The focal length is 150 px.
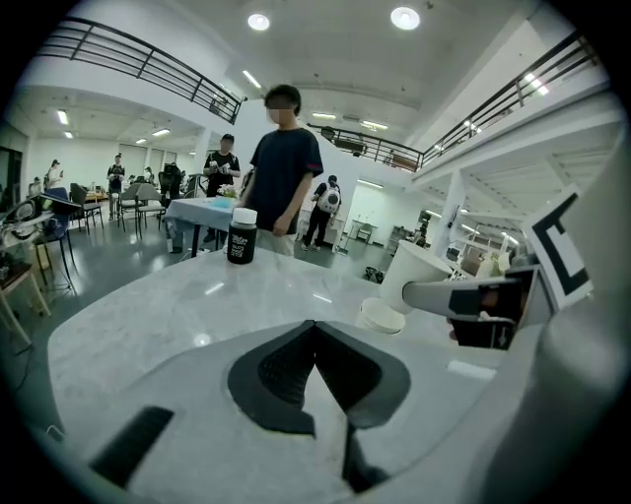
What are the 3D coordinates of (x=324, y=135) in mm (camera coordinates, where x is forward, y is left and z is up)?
(4579, -343, 4045)

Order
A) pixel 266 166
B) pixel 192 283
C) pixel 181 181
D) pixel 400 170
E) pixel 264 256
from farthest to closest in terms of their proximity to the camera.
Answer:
pixel 400 170 > pixel 181 181 > pixel 266 166 > pixel 264 256 > pixel 192 283

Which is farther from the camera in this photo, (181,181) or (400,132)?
(400,132)

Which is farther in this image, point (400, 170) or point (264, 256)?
point (400, 170)

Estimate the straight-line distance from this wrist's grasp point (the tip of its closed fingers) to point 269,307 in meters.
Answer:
0.22

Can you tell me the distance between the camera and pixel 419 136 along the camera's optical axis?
4.69 metres

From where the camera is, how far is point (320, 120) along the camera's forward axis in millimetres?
6160

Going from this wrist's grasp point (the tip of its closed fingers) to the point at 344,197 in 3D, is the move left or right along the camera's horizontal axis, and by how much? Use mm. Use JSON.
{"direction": "right", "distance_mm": 691}

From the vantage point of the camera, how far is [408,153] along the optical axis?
4.27 meters

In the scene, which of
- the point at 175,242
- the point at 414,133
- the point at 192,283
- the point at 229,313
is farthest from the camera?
the point at 414,133

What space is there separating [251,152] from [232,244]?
419.8 cm

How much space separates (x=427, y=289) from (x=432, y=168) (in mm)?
4464

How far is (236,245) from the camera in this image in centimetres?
39.4

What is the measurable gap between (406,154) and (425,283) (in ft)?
19.71

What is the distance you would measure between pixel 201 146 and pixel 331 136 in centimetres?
413.4

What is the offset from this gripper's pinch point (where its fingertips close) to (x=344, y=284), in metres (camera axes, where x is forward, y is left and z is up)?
(0.364, -0.088, -0.067)

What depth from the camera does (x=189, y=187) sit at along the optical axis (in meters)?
2.69

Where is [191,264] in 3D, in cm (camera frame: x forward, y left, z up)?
(33.7, 33.5, -4.4)

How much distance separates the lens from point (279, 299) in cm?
32.4

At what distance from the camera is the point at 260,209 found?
0.87 metres

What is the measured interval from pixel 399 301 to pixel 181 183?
13.421 feet

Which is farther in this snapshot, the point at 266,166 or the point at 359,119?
the point at 359,119

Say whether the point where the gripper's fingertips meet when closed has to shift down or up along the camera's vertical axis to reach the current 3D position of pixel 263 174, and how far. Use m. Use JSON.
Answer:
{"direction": "up", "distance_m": 0.495}

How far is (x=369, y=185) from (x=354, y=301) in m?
5.86

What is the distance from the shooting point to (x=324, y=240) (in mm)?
3427

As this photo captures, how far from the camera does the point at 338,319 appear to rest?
310mm

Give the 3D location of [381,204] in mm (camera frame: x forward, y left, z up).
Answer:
(5347, -2530, 1698)
